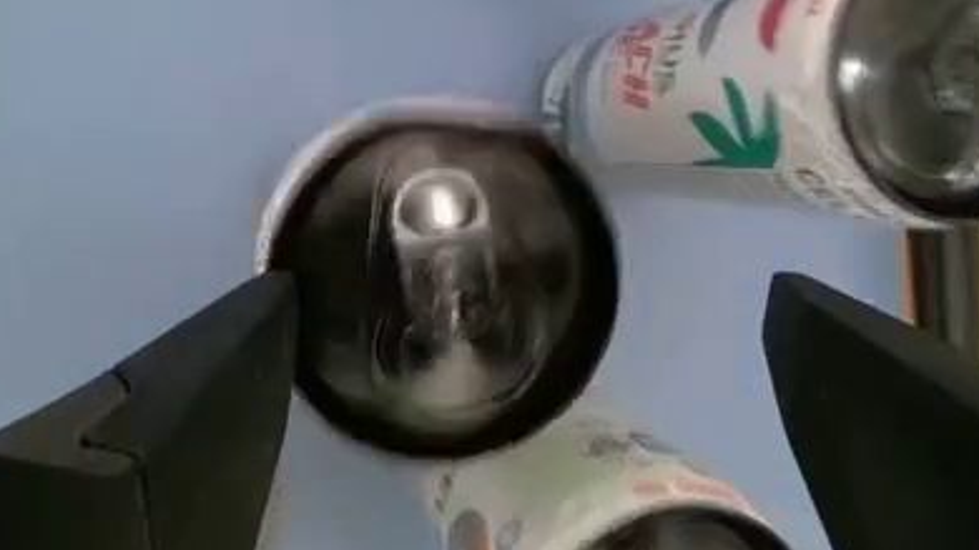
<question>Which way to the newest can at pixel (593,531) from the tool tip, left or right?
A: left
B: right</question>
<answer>B</answer>
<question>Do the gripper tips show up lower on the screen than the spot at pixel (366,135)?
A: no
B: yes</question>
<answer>B</answer>
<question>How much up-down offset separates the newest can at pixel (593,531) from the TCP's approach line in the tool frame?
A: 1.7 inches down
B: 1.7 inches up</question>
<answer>A</answer>
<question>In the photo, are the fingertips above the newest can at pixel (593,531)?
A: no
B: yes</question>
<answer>B</answer>
